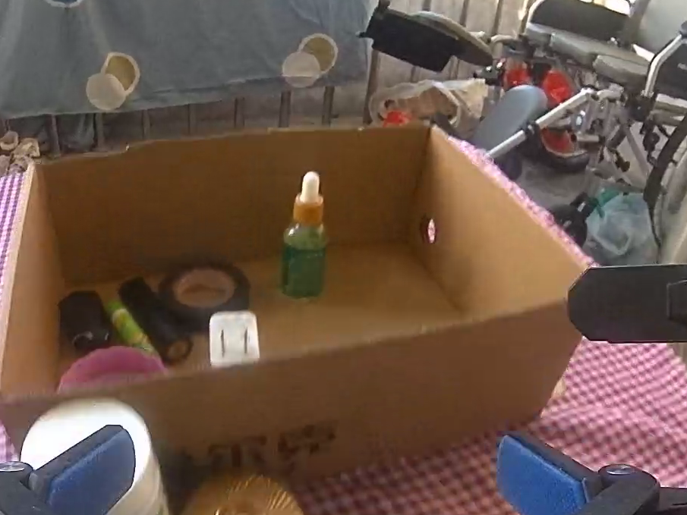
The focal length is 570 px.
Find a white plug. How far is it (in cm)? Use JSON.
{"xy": [233, 339], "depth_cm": 30.9}
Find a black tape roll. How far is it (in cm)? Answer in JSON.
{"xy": [205, 290], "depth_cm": 40.1}
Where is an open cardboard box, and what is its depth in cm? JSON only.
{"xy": [285, 407], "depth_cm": 24.3}
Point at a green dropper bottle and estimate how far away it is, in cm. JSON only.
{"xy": [305, 248], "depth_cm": 38.0}
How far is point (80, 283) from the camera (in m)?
0.40
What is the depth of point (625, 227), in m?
1.21
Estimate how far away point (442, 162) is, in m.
0.40
